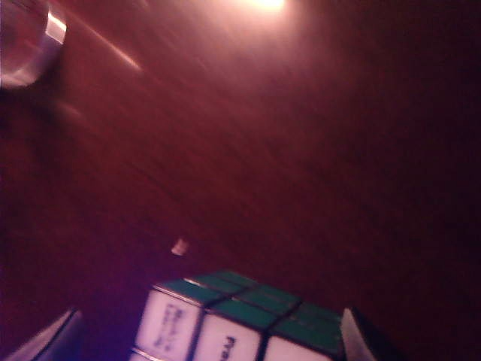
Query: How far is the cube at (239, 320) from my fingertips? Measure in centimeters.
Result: 0.9cm
